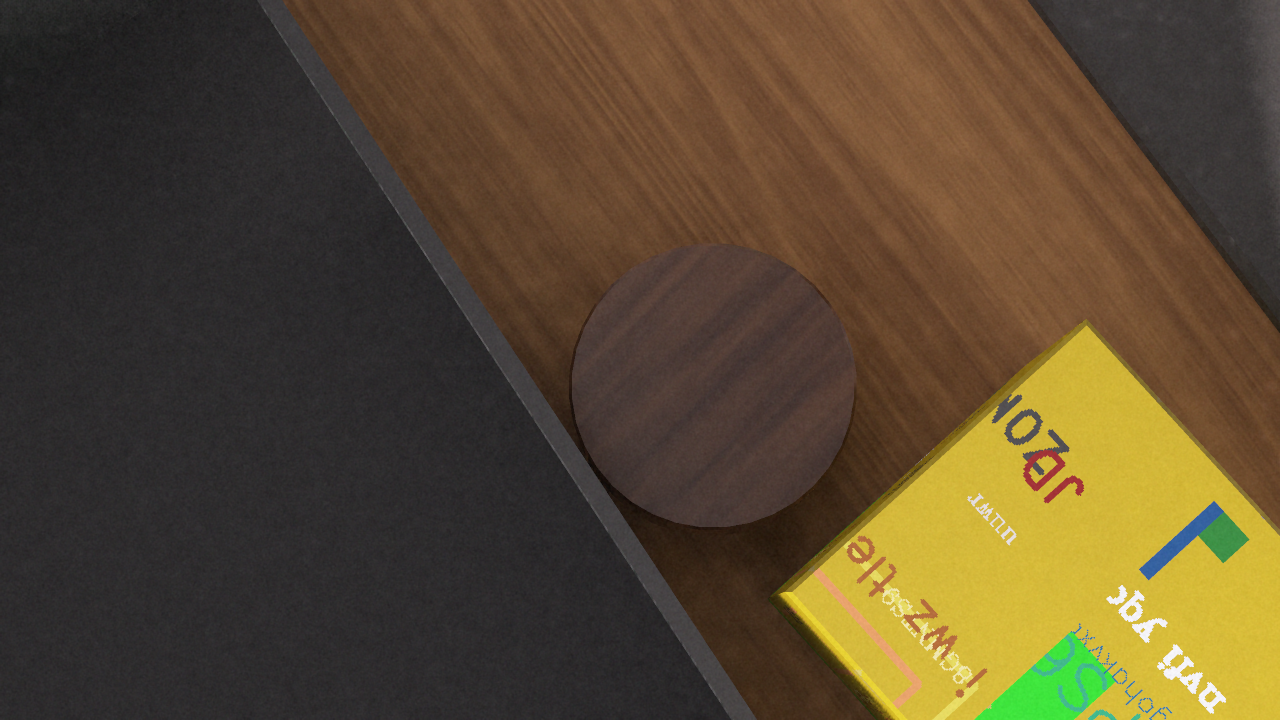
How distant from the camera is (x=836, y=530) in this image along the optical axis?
0.624 m

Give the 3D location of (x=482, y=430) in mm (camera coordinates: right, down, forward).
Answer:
(-29, 13, 622)

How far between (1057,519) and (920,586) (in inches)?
0.93

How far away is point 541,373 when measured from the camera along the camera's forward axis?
626 mm

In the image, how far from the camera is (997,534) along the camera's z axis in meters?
0.531

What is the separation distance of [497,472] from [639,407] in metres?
0.040

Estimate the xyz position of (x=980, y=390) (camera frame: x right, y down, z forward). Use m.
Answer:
(0.062, 0.006, 0.625)

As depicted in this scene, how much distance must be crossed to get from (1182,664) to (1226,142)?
0.127m

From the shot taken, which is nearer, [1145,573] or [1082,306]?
[1145,573]

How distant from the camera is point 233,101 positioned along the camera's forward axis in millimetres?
628

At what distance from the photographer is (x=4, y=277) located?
2.052 feet

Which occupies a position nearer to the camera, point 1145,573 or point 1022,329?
point 1145,573

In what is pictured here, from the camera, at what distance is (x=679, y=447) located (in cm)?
59.4

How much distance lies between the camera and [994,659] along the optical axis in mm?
529

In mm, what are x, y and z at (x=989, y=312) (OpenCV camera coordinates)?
(64, -9, 627)

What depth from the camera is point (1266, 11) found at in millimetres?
621

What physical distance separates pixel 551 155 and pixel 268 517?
84 mm

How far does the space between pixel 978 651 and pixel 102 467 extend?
0.586ft

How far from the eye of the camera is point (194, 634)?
62.0 centimetres

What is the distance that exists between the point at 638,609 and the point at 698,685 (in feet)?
0.057

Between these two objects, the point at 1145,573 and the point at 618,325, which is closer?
the point at 1145,573
